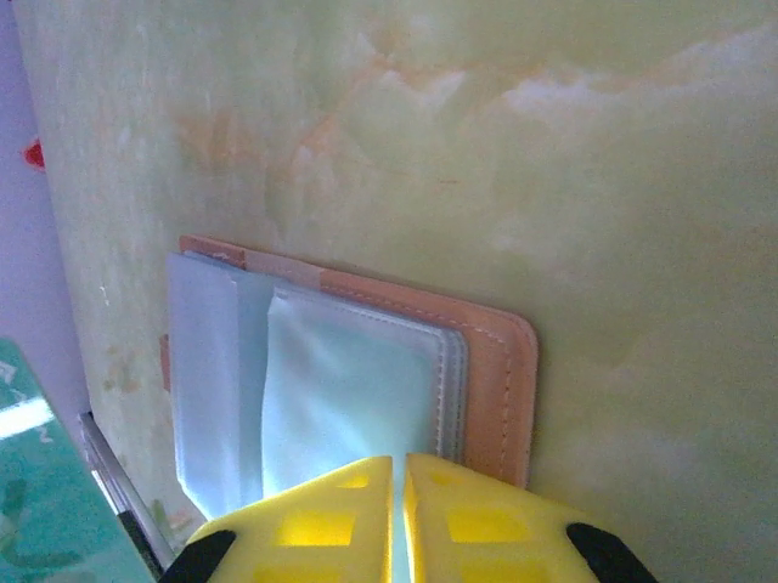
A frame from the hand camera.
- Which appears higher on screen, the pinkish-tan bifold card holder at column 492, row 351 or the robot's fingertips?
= the pinkish-tan bifold card holder at column 492, row 351
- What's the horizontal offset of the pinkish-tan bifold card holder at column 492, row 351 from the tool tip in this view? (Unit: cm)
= right by 1.6
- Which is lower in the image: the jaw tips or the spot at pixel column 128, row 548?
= the spot at pixel column 128, row 548
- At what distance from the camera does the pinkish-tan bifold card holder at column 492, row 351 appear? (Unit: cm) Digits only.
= 8.2
